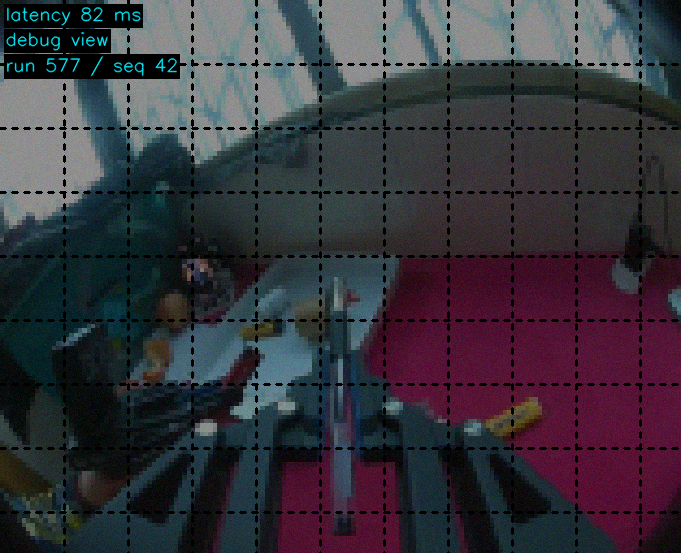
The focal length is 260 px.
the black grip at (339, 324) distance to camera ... 14 cm
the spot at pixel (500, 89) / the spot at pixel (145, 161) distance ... 69 cm
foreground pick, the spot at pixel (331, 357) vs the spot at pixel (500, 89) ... the spot at pixel (331, 357)
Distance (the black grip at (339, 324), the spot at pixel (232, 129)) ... 74 cm
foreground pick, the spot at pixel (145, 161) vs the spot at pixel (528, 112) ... the spot at pixel (528, 112)
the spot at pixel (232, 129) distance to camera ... 62 cm
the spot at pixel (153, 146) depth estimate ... 42 cm
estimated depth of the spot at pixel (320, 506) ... 18 cm
